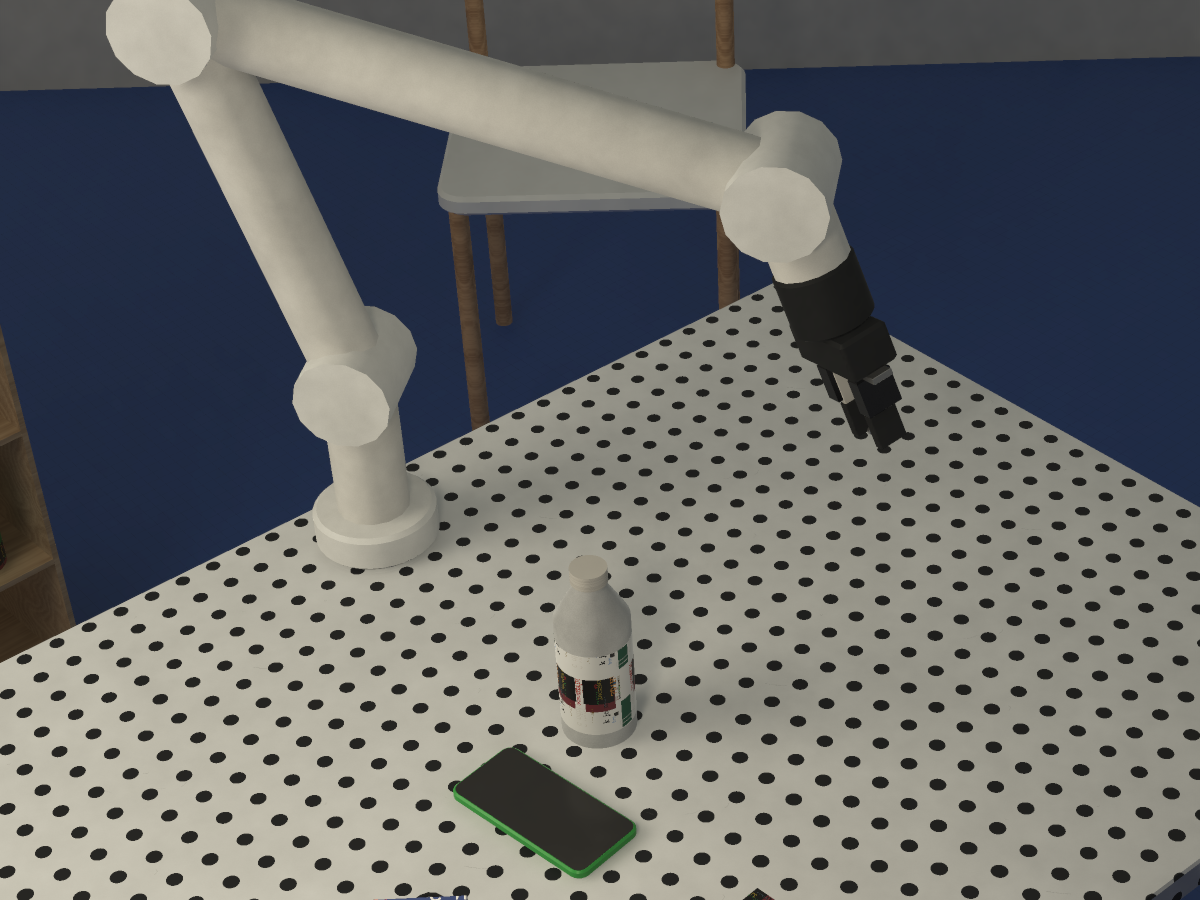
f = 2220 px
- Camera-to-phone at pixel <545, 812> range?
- 172 centimeters
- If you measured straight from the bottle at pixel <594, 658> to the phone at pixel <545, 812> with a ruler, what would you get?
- 12 centimeters
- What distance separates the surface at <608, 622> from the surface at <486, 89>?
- 42 centimeters
